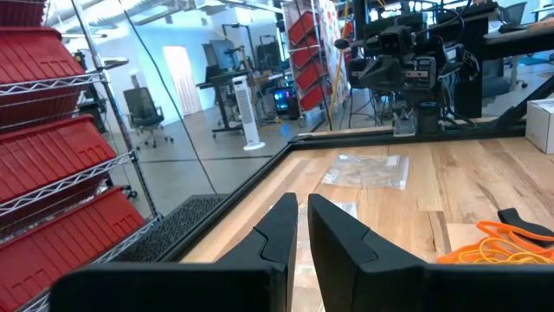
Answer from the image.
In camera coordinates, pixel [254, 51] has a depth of 456.9 centimetres.
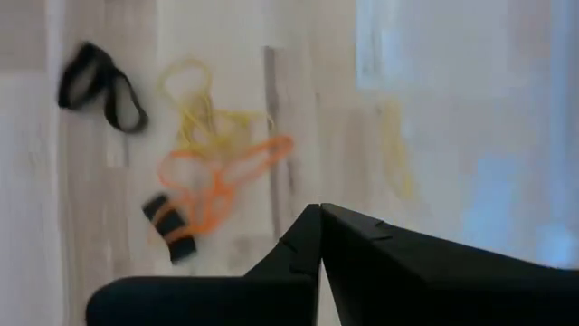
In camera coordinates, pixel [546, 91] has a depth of 28.7 centimetres.
